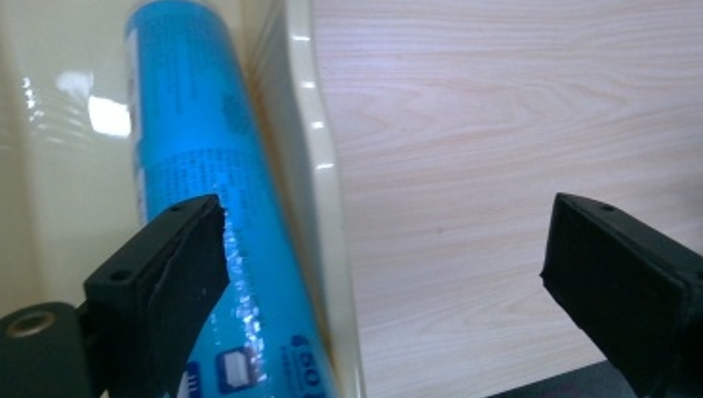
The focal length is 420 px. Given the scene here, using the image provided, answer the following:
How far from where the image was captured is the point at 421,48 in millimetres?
318

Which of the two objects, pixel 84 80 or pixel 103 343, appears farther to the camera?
pixel 84 80

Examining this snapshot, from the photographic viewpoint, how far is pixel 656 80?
39.1 cm

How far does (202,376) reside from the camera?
11.9 cm

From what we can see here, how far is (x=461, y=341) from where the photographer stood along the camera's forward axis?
0.347 m

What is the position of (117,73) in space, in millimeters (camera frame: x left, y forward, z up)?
(149, 257, 80)

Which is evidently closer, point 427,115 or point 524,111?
point 427,115

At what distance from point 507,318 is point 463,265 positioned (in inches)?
2.61

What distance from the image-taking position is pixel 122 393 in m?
0.068

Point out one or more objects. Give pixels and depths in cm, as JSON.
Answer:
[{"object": "tube", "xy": [197, 162], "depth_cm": 15.9}]

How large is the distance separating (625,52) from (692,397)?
1.315ft

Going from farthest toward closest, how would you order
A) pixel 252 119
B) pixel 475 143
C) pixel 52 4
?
pixel 475 143 > pixel 52 4 > pixel 252 119

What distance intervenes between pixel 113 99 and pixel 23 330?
0.238 meters

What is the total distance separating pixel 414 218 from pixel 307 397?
0.217 m

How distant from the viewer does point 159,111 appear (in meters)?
0.174

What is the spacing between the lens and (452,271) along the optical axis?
340 millimetres

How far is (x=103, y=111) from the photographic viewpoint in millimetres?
256

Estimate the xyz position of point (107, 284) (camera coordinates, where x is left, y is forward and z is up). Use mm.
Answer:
(37, 62, -13)
